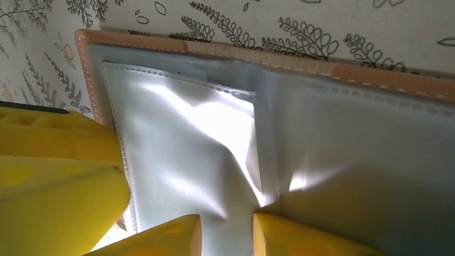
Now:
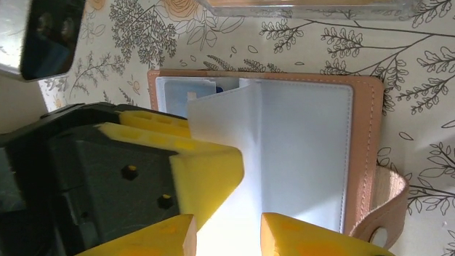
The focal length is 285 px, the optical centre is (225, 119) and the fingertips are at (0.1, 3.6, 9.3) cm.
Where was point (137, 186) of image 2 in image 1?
out of view
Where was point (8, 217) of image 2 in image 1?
out of view
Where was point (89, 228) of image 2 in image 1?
out of view
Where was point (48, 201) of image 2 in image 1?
out of view
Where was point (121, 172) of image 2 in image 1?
out of view
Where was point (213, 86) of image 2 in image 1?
[201, 79]
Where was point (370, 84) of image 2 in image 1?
out of view
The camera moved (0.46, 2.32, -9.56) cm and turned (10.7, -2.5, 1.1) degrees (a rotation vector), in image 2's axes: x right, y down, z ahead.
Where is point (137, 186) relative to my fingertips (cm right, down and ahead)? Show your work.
In image 1: out of view, so can't triangulate
Depth ≈ 10.6 cm
Right of the camera = (x - centre x) * depth / focal length = (137 - 225) * 10.6 / 285 = -3.3 cm
Down from the camera = (y - centre y) * depth / focal length = (186 - 119) * 10.6 / 285 = 2.5 cm
From the fingertips = (right, down, depth) - fingertips = (-3.3, 2.5, 10.6) - (0.1, 3.6, 9.3) = (-3.4, -1.1, 1.3) cm
If I closed now, would that point be between the fingertips? no
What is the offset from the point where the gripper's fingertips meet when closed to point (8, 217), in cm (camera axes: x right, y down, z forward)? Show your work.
In image 1: out of view, so can't triangulate
Depth ≈ 9.4 cm
Right of the camera ≈ -7.3 cm
Down from the camera ≈ 3.3 cm
From the fingertips = (right, down, depth) - fingertips = (-7.3, 3.3, 9.4) - (0.1, 3.6, 9.3) = (-7.4, -0.3, 0.1) cm
If I closed now, would that point be between the fingertips? no
